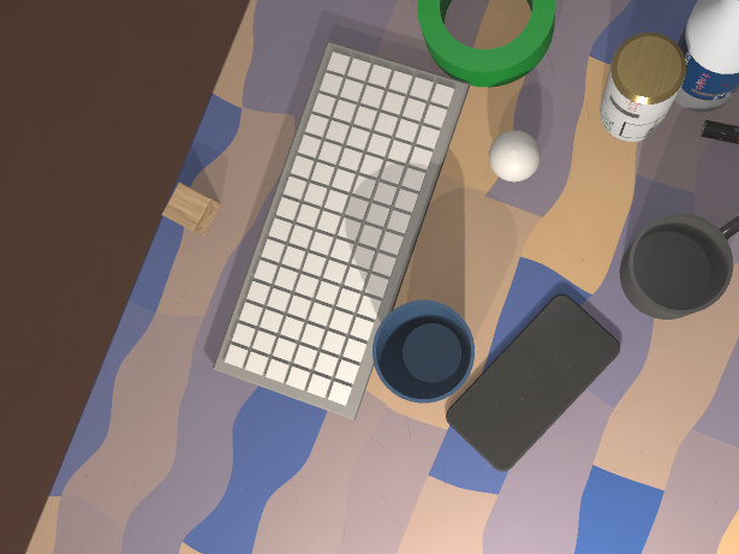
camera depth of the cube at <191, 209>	0.90 meters.
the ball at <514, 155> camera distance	0.85 meters.
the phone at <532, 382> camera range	0.87 meters.
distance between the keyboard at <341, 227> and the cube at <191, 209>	0.13 meters.
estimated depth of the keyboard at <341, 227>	0.89 meters.
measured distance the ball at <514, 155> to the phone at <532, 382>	0.19 meters.
